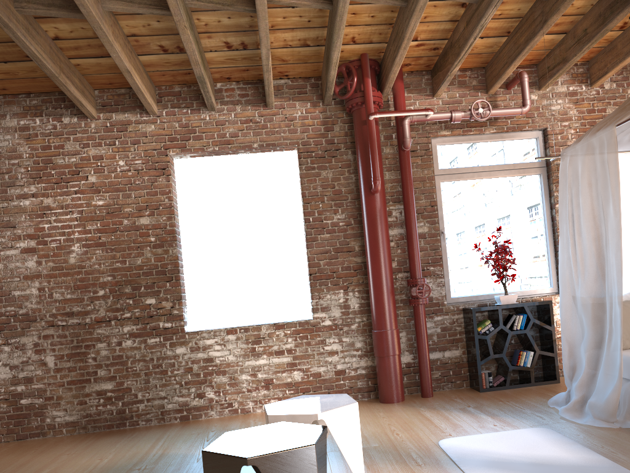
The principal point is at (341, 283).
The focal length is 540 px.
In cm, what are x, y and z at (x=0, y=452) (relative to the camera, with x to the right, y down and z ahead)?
(-305, 152, 486)

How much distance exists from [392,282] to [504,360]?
139cm

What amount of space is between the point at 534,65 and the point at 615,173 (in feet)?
8.65

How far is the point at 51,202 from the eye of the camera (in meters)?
5.34

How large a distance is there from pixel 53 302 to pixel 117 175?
1393 mm

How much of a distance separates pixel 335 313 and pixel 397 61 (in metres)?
2.48

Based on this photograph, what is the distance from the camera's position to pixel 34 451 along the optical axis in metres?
4.78

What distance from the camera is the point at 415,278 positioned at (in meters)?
5.44

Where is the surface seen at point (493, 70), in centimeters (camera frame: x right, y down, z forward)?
(155, -219, 558)

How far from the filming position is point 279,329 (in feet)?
18.2

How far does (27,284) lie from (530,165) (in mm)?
5318

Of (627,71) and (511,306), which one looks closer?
(511,306)

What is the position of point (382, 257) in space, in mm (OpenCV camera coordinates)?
(402, -259, 5346)

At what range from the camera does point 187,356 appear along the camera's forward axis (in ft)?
17.8

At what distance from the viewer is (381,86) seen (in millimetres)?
5499

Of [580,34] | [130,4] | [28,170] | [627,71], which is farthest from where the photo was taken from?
[627,71]

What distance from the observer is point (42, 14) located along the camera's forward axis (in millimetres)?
3914

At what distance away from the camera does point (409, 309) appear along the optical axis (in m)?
5.68

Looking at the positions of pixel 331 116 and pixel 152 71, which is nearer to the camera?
pixel 152 71

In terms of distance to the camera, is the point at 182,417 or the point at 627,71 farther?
the point at 627,71

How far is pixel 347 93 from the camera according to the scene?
5290mm

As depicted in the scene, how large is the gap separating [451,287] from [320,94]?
96.7 inches

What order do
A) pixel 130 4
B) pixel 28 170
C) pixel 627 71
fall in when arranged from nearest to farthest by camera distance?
1. pixel 130 4
2. pixel 28 170
3. pixel 627 71
